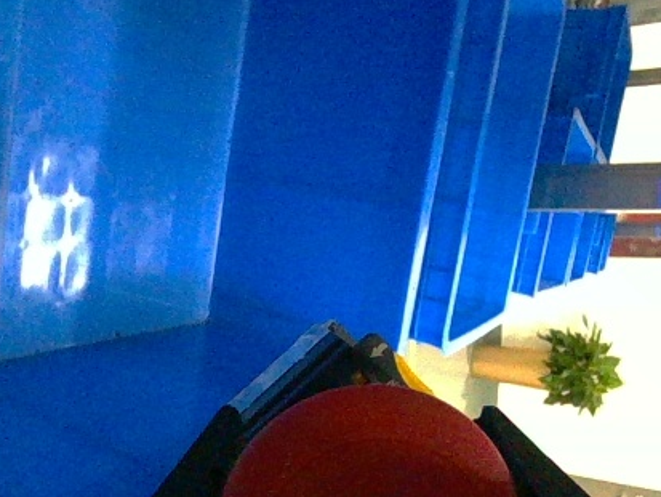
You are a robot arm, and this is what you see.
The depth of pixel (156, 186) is 435 millimetres.
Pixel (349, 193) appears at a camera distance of 468 millimetres.
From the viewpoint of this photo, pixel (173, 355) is 418 millimetres away.
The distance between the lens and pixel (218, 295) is 511 millimetres.
